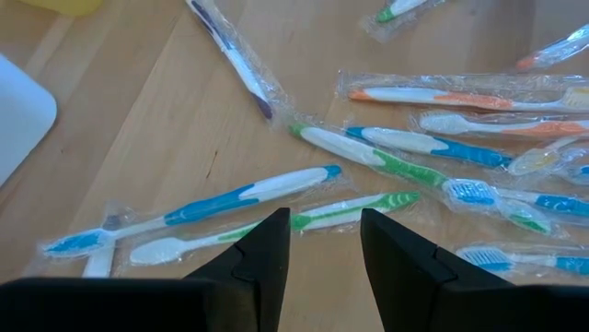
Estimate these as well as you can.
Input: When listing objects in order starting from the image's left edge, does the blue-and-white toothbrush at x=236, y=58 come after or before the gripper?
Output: before
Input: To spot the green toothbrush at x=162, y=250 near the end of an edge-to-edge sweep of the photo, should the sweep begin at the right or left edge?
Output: right
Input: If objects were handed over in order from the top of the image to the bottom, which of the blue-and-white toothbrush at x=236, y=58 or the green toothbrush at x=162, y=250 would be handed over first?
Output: the blue-and-white toothbrush
